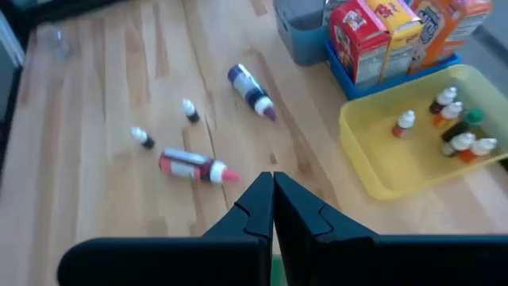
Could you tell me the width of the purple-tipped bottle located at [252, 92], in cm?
3.2
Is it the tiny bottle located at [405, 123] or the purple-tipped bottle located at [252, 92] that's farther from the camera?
purple-tipped bottle
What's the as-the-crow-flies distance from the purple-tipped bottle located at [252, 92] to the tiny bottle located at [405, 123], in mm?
216
